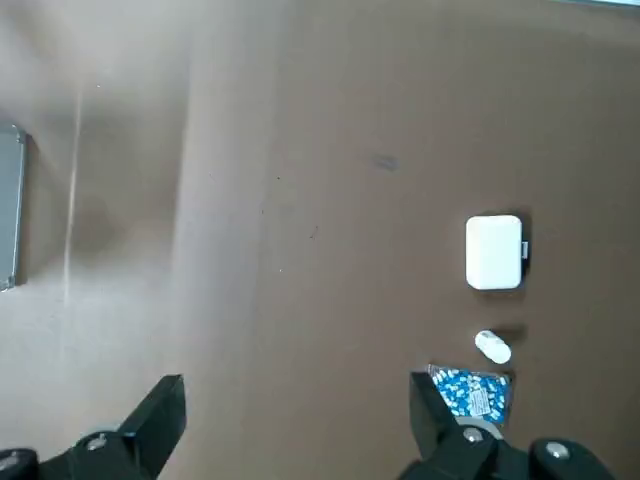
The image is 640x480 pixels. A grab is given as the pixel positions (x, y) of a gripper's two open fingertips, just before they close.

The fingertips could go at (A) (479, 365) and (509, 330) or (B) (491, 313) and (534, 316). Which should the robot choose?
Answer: A

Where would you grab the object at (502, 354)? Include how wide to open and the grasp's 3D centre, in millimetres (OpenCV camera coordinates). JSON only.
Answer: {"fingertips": [[480, 358], [503, 333]], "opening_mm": 52, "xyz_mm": [259, 158, 584]}

